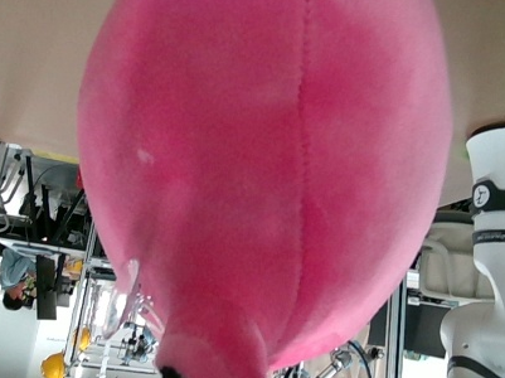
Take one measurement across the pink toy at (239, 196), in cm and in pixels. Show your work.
Actual span ≈ 12.3 cm
Opposite edges: (102, 239), (451, 132)
Span in the image = √((451 − 102)² + (239 − 132)²) = 365 px
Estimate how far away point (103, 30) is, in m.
0.164
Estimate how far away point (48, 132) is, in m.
1.134
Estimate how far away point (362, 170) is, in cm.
14.7
